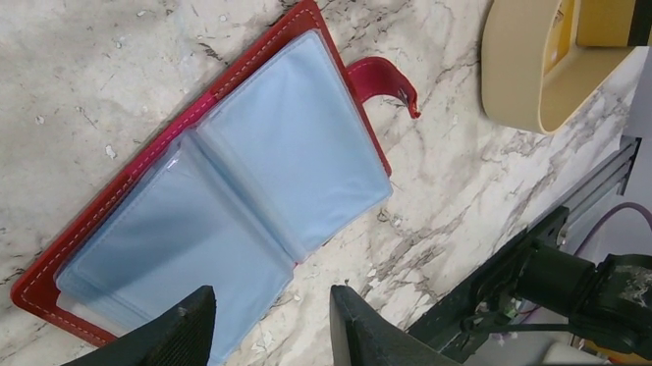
- How far must the fingertips go to be at the beige oval tray at pixel (532, 98)?
- around 21.6 cm
